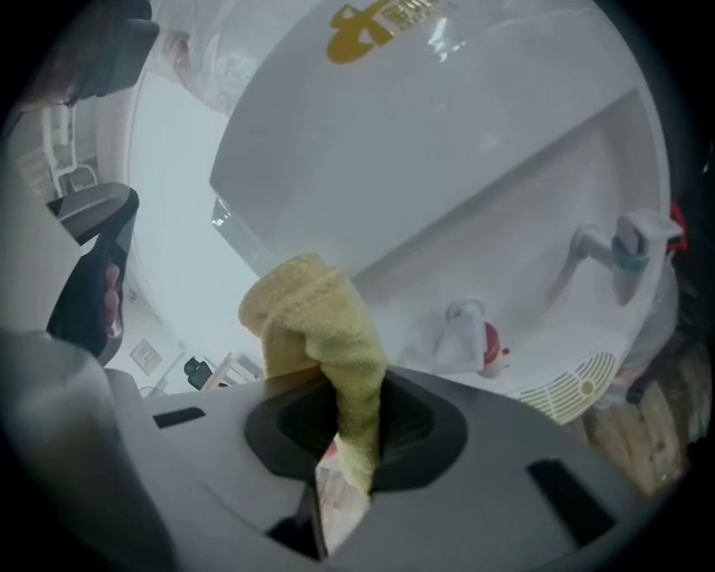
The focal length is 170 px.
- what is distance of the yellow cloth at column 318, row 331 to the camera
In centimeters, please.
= 7.4
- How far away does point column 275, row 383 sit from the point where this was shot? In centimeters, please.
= 7.0
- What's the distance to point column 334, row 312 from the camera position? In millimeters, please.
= 78
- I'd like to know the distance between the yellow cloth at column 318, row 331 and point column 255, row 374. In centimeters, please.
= 134.6
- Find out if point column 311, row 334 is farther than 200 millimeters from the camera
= no
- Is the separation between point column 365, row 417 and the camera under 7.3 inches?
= yes
